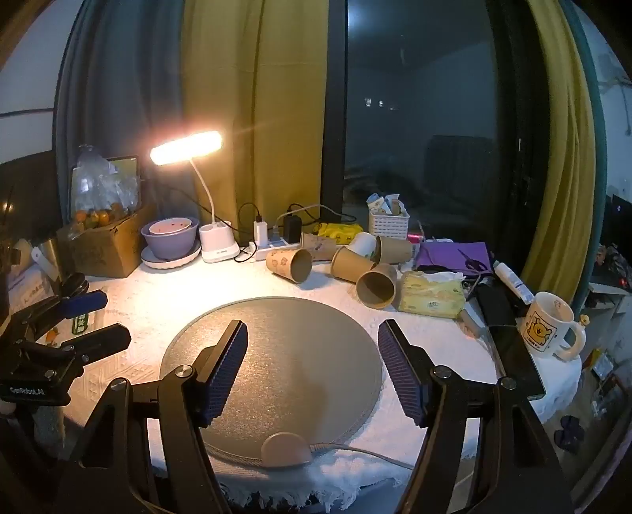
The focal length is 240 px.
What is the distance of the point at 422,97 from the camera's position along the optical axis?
26.01 inches

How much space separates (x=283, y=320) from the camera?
386mm

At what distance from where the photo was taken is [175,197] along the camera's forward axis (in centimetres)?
59.9

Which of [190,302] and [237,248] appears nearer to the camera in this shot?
[190,302]

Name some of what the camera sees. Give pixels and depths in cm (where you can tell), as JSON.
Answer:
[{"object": "power strip", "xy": [273, 247]}, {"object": "round grey mat", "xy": [273, 356], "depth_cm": 31.5}, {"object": "yellow tissue pack", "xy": [431, 299], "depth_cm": 38.0}]

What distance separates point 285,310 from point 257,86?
1.687ft

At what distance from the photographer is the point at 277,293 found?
0.467 m

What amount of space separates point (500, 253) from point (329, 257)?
0.950 m

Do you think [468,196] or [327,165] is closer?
[327,165]

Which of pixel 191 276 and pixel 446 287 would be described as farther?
pixel 191 276

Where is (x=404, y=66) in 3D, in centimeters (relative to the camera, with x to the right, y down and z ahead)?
(31.2, -66.9, 60.5)

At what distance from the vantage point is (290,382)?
275 mm

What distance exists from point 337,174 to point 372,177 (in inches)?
6.54

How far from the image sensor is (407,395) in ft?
0.246

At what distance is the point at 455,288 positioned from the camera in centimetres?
37.4

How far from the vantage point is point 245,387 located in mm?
263

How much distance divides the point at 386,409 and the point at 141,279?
560mm

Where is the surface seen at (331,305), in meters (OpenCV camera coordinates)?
(0.031, 0.084, 0.434)
